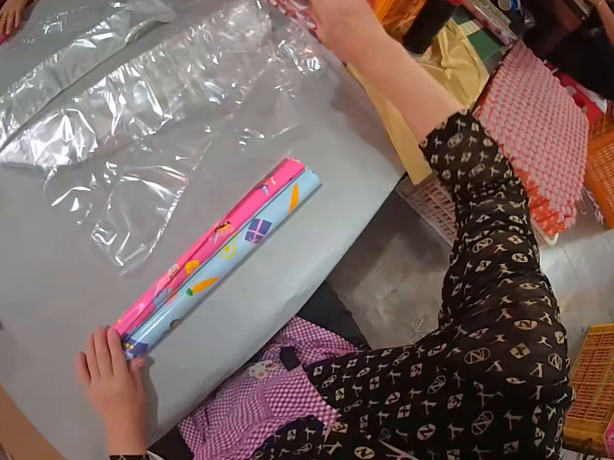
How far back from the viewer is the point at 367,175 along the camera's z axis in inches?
21.61

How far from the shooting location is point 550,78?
2.821ft

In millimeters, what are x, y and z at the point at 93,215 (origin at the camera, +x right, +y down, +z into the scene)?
(-327, -17, 427)

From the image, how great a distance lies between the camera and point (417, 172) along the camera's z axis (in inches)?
22.61

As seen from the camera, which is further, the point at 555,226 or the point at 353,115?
the point at 555,226

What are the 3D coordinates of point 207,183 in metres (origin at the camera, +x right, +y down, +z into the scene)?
(-0.147, -0.068, 0.470)

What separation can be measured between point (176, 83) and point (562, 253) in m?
1.724

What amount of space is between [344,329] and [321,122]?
1.170 ft

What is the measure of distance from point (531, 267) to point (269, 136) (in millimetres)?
422

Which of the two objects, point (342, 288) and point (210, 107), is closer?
point (210, 107)

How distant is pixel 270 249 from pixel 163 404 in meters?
0.287

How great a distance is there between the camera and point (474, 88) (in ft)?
2.190

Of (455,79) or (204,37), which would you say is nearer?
(204,37)

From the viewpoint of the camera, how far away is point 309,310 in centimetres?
53.3

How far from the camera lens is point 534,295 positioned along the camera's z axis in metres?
0.193

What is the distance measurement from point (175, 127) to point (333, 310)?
409 mm

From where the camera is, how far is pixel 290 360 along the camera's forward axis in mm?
462

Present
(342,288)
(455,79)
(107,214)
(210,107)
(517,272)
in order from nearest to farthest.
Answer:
(517,272) < (107,214) < (210,107) < (455,79) < (342,288)

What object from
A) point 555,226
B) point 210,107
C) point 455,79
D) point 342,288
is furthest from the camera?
point 342,288

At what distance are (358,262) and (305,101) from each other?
0.638 meters

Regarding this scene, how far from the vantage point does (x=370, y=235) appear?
1.105 m

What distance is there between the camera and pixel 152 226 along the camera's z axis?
446 millimetres

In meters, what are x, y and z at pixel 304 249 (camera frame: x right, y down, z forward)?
(-0.004, 0.029, 0.498)
